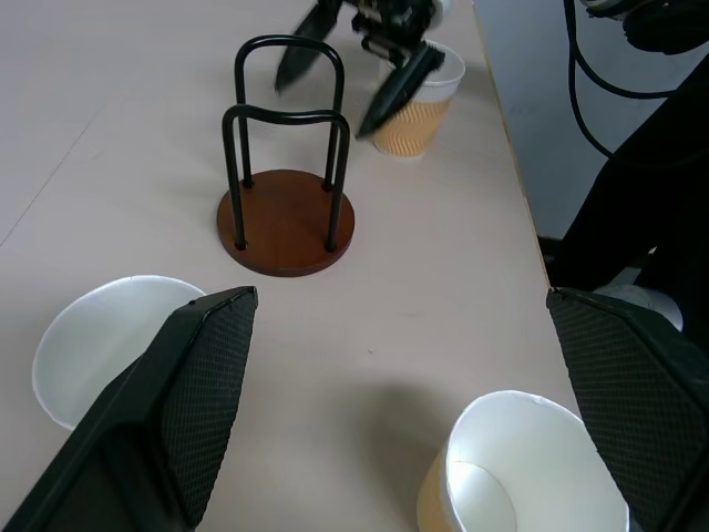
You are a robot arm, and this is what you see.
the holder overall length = 5.9 inches
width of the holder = 2.7 inches
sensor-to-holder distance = 13.4 inches
